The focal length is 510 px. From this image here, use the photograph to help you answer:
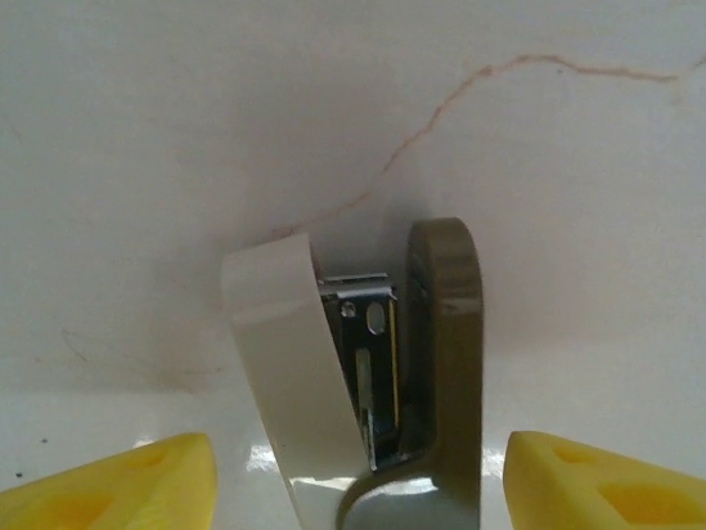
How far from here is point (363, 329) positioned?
0.275ft

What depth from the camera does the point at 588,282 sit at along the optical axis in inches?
4.25

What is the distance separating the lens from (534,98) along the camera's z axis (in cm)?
9.7

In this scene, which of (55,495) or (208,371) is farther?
(208,371)

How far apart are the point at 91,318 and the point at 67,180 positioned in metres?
0.027

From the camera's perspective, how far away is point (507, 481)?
9.2 cm

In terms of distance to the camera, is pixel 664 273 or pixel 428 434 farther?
pixel 664 273

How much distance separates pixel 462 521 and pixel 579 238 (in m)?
0.060

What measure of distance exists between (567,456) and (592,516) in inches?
0.72

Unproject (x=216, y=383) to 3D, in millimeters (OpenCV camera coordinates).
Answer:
(-29, 25, 106)

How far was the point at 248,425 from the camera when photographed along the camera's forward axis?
10.9 centimetres

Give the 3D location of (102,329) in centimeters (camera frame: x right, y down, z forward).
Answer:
(-5.0, 1.3, 10.1)

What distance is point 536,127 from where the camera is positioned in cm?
9.8

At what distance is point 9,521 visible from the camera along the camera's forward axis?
0.204ft

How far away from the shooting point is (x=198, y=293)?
0.101 meters

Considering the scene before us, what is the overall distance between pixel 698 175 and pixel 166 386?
0.119m

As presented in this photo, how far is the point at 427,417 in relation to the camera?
0.283ft

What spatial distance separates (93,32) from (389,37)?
0.169 ft

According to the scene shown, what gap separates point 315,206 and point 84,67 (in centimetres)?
4.7

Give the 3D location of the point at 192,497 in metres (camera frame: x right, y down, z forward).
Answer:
(-0.026, 0.038, 0.082)

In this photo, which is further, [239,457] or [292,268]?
[239,457]
